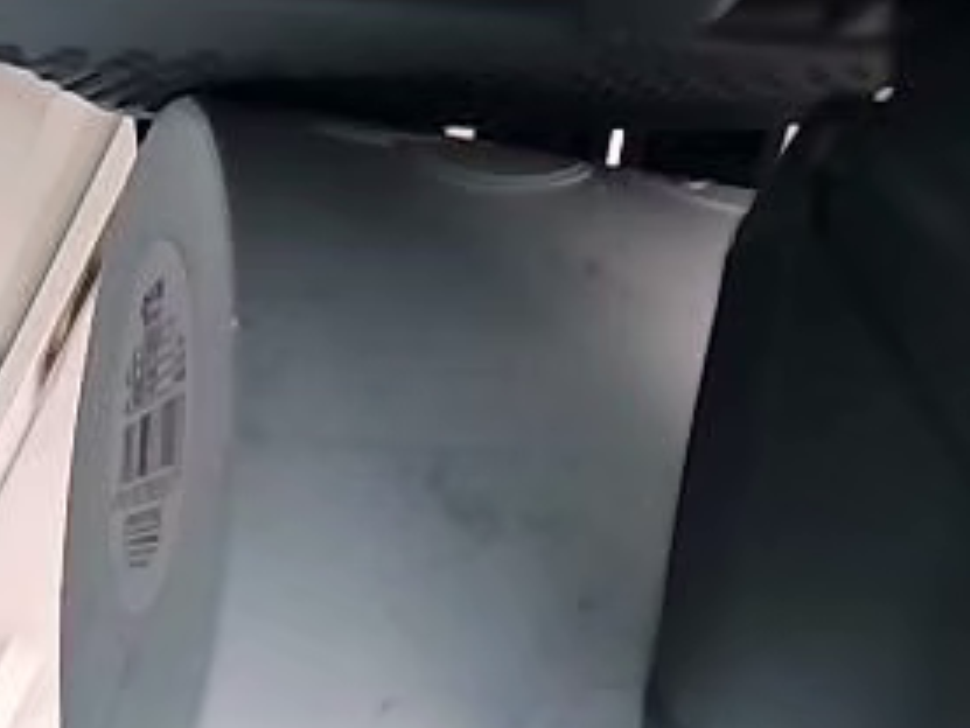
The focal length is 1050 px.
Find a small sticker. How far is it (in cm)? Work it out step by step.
Location: (155, 334)
Opposite edges: (138, 607), (164, 244)
Apparent size = √((164 - 138)² + (607 - 244)²) = 364 px
True size ≈ 2.8 cm
Depth = focal length · true size / apparent size = 1050 · 2.8 / 364 = 8.1 cm
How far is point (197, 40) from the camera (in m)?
0.069
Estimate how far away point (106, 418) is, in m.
0.094
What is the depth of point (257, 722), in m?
0.068
